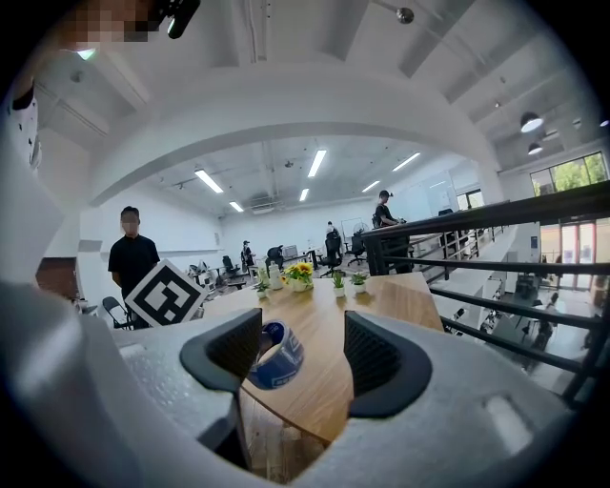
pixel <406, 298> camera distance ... 0.44 meters
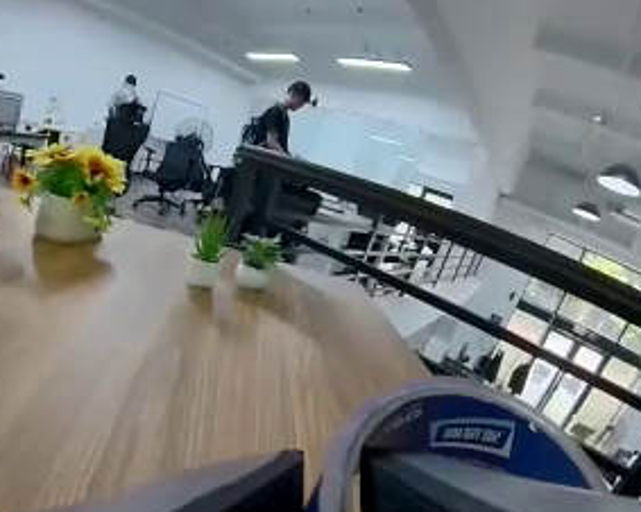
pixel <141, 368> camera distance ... 0.30 meters
